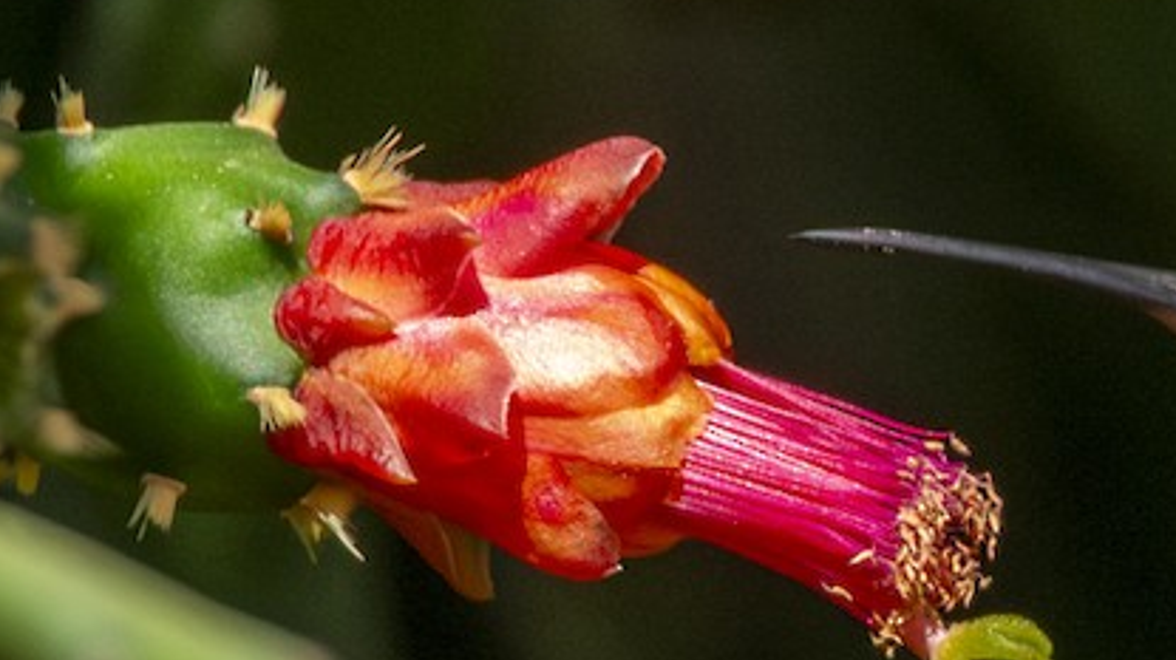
object length the red cactus flower at [616, 417]: 4.4 centimetres.
the red cactus flower at [616, 417] grip opening: 2.6 centimetres.
